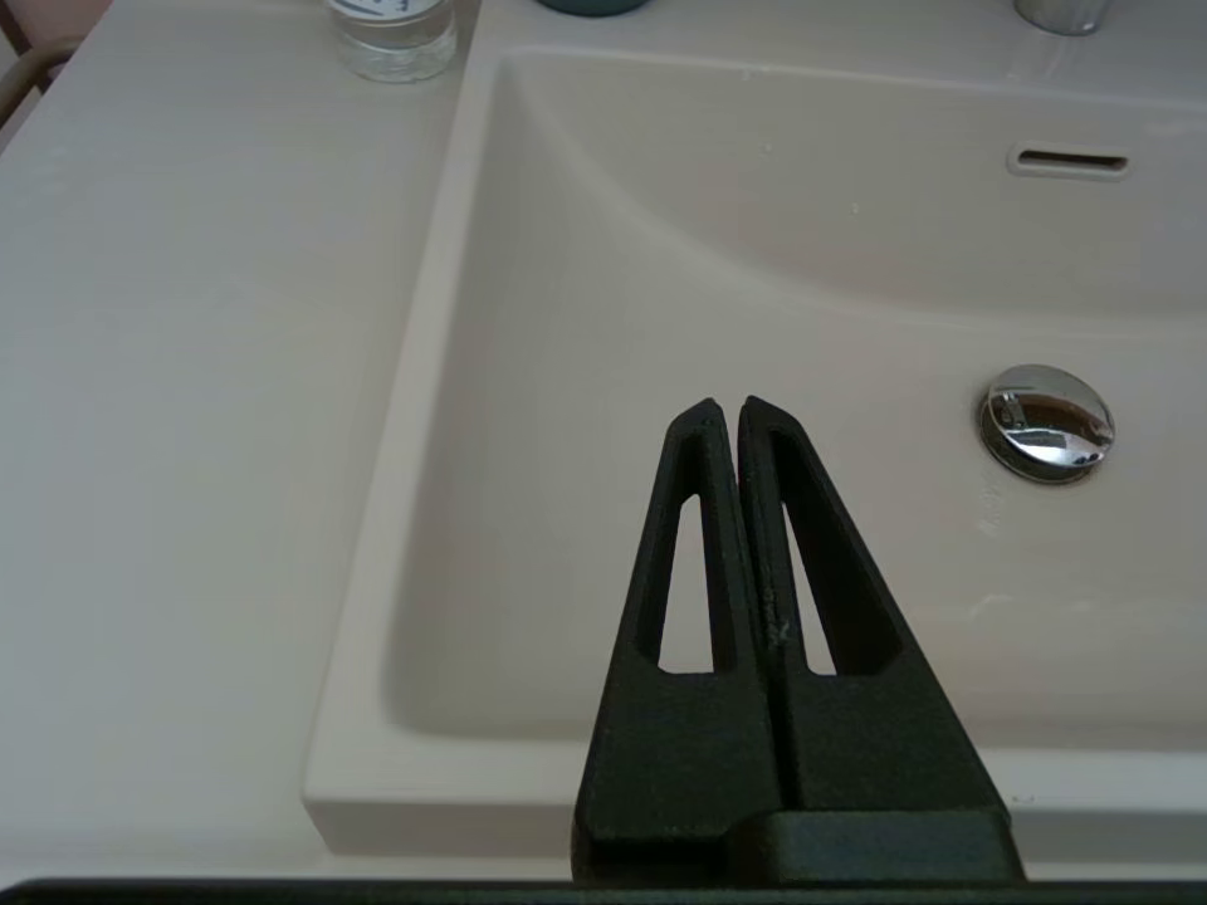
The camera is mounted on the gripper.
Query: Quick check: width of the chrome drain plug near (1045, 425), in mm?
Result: 68 mm
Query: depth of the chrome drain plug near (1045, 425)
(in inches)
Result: 16.9 in
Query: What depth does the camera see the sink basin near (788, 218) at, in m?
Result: 0.451 m
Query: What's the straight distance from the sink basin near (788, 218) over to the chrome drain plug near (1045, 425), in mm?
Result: 178 mm
